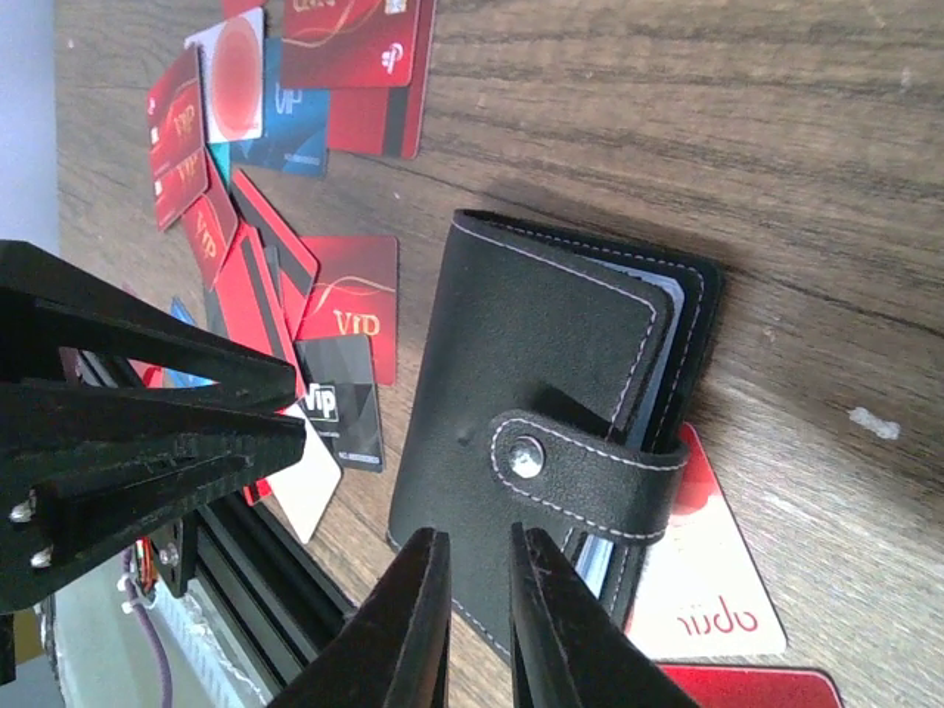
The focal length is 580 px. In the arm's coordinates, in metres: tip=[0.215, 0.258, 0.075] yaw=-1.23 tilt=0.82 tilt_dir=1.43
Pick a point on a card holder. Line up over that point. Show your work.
Card holder: at (549, 342)
Going straight down, the gripper lands at: (608, 501)
Gap right in the picture ≈ -0.019 m
Gap up in the picture ≈ 0.032 m
Picture right, in the arm's axes = (cos(yaw), sin(yaw)) = (cos(-1.23), sin(-1.23)) = (0.334, -0.942)
Picture up, in the arm's axes = (-sin(yaw), cos(yaw)) = (0.942, 0.334)
Move = gap right × picture right + gap up × picture up = -0.019 × (0.334, -0.942) + 0.032 × (0.942, 0.334) = (0.024, 0.029) m
Goal = tip + move = (0.215, 0.258) + (0.024, 0.029) = (0.239, 0.287) m
Length of the move = √(0.024² + 0.029²) = 0.038 m
Lined up before the move (within 0.02 m)? 0.038 ≥ 0.02, so no
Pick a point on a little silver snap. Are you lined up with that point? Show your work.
Little silver snap: at (525, 456)
Going straight down, the gripper lands at: (608, 501)
Gap right in the picture ≈ -0.019 m
Gap up in the picture ≈ 0.007 m
Picture right, in the arm's axes = (cos(yaw), sin(yaw)) = (cos(-1.23), sin(-1.23)) = (0.334, -0.942)
Picture up, in the arm's axes = (-sin(yaw), cos(yaw)) = (0.942, 0.334)
Move = gap right × picture right + gap up × picture up = -0.019 × (0.334, -0.942) + 0.007 × (0.942, 0.334) = (0.000, 0.020) m
Goal = tip + move = (0.215, 0.258) + (0.000, 0.020) = (0.215, 0.278) m
Length of the move = √(0.000² + 0.020²) = 0.02000 m
Lined up (within 0.02 m)? 0.02000 ≥ 0.02, so no
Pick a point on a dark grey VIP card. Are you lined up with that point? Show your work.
Dark grey VIP card: at (339, 404)
Going straight down, the gripper lands at: (608, 501)
Gap right in the picture ≈ -0.137 m
Gap up in the picture ≈ 0.001 m
Picture right, in the arm's axes = (cos(yaw), sin(yaw)) = (cos(-1.23), sin(-1.23)) = (0.334, -0.942)
Picture up, in the arm's axes = (-sin(yaw), cos(yaw)) = (0.942, 0.334)
Move = gap right × picture right + gap up × picture up = -0.137 × (0.334, -0.942) + 0.001 × (0.942, 0.334) = (-0.045, 0.129) m
Goal = tip + move = (0.215, 0.258) + (-0.045, 0.129) = (0.170, 0.387) m
Length of the move = √((-0.045)² + 0.129²) = 0.137 m
Lined up (within 0.02 m)? 0.137 ≥ 0.02, so no
